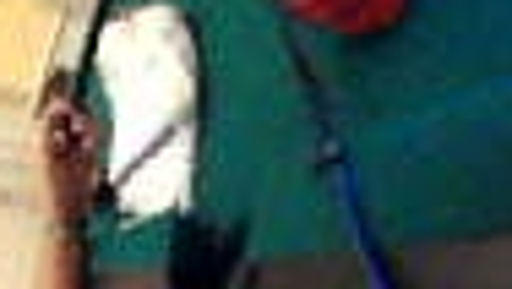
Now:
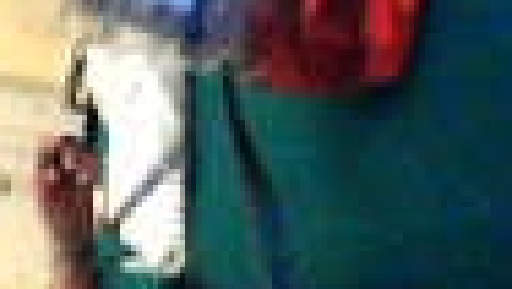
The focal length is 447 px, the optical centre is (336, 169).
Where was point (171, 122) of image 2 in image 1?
[186, 85]
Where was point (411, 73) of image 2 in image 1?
[402, 22]
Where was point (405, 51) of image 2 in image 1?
[399, 6]
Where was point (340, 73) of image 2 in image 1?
[352, 15]
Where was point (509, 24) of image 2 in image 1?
out of view
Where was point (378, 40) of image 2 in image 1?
out of view
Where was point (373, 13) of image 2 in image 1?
out of view
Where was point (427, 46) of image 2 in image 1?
out of view
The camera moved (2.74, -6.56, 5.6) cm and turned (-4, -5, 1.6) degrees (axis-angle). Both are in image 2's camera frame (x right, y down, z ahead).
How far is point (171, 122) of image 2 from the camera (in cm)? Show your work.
Same point in image 1: (186, 85)
Lens distortion: too large to triangulate
Depth by eye ≈ 35.3 cm
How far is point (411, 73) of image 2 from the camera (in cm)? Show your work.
Same point in image 1: (402, 22)
Lens distortion: too large to triangulate
Depth by eye ≈ 17.0 cm
